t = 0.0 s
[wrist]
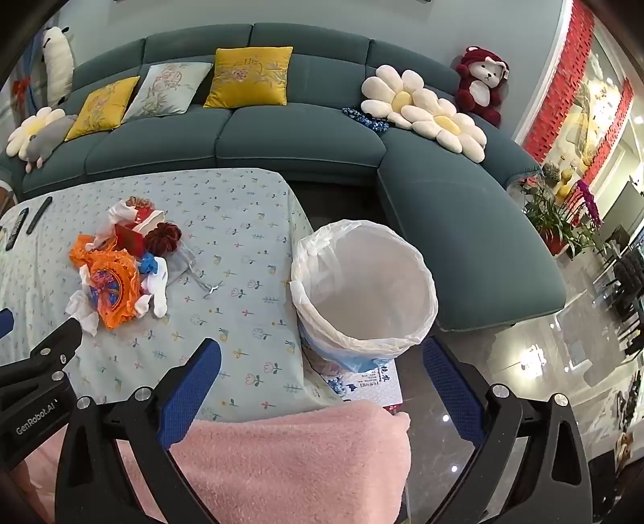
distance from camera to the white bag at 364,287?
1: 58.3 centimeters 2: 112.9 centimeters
1
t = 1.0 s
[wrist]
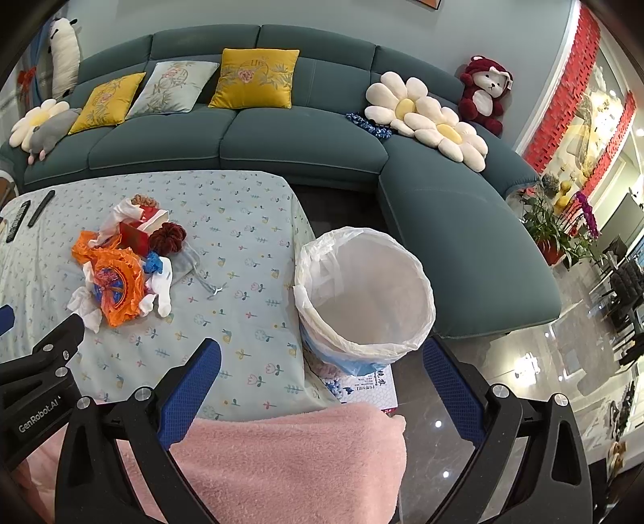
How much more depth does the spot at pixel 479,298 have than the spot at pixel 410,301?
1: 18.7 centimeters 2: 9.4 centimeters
2
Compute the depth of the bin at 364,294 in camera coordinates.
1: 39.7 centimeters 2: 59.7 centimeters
2
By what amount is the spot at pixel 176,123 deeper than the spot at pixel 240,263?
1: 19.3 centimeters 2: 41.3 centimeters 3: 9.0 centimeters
2
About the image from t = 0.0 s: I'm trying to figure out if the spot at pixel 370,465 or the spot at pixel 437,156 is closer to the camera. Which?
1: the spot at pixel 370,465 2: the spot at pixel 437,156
1
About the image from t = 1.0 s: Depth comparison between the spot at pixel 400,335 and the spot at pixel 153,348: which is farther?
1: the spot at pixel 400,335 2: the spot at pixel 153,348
1
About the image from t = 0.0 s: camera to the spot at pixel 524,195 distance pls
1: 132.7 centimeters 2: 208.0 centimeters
1
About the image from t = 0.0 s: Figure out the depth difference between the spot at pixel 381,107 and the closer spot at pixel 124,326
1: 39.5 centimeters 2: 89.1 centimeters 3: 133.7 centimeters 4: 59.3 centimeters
2
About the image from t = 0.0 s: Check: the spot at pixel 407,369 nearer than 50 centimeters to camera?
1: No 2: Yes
1
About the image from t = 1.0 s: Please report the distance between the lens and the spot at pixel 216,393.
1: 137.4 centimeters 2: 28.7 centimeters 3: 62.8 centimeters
2
